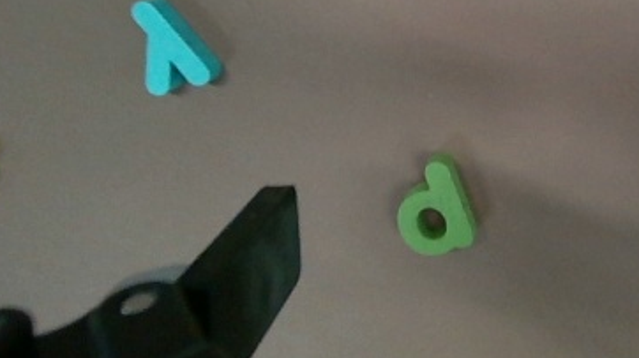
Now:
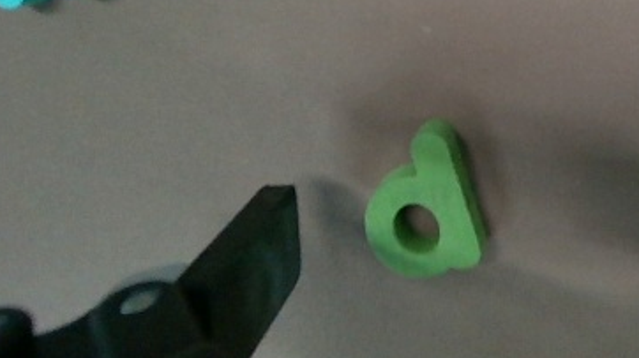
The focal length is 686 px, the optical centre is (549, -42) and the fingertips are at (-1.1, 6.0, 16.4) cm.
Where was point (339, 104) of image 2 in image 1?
[377, 146]
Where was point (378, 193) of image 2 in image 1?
[405, 202]
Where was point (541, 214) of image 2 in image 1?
[511, 211]
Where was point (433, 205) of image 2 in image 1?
[441, 208]
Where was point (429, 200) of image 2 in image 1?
[438, 205]
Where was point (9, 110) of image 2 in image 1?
[158, 161]
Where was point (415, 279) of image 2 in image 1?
[432, 255]
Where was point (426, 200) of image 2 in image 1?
[436, 205]
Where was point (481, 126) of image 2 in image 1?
[472, 157]
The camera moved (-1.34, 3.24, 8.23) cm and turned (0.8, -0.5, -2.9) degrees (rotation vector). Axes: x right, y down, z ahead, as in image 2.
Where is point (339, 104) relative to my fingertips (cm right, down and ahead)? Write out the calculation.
Match in image 1: (377, 146)
Lens distortion: small
Without the rotation = (377, 146) rotated by (-0.8, 0.5, 2.9) degrees = (373, 147)
Disparity in y = 147 - 104 = 43 px
Pixels from centre = 147 - (-42) = 189 px
Depth = (focal length * move down - pixels from centre * move ahead) / disparity = (686 * 3.24 - 189 * 8.23) / 43 = (2222.64 - 1555.47) / 43 = 667.17 / 43 = 15.5 cm
Right of the camera = (x - centre x) * depth / focal length = (339 - 549) * 15.5 / 686 = -4.7 cm
Down from the camera = (y - centre y) * depth / focal length = (104 - (-42)) * 15.5 / 686 = 3.3 cm
Offset = (right, down, depth) - fingertips = (-4.7, 3.3, 15.5) - (-1.1, 6.0, 16.4) = (-3.6, -2.7, -0.9) cm
Would closing now pinch that exact spot? no
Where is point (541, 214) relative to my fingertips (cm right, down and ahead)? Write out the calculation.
Match in image 1: (511, 211)
Lens distortion: small
Without the rotation = (511, 211) rotated by (-0.8, 0.5, 2.9) degrees = (504, 220)
Disparity in x = 504 - 541 = -37 px
Pixels from centre = 504 - 549 = -45 px
Depth = (focal length * move right - pixels from centre * move ahead) / disparity = (686 * (-1.34) - (-45) * 8.23) / (-37) = (-919.24 - (-370.35)) / (-37) = -548.89 / (-37) = 14.8 cm
Right of the camera = (x - centre x) * depth / focal length = (541 - 549) * 14.8 / 686 = -0.2 cm
Down from the camera = (y - centre y) * depth / focal length = (214 - (-42)) * 14.8 / 686 = 5.5 cm
Offset = (right, down, depth) - fingertips = (-0.2, 5.5, 14.8) - (-1.1, 6.0, 16.4) = (0.9, -0.5, -1.6) cm
Would closing now pinch that exact spot? yes
